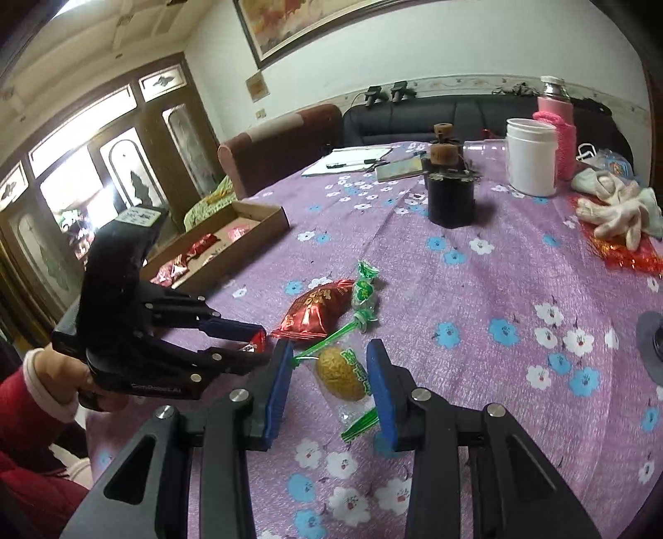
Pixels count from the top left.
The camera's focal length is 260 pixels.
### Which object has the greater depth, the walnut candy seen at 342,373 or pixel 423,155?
Pixel 423,155

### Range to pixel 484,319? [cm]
17.0 centimetres

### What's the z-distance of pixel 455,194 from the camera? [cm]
24.3 centimetres

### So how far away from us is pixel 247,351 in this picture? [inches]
7.4 inches

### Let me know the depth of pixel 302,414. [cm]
16.0 centimetres

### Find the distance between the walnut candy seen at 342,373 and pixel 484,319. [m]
0.123 metres

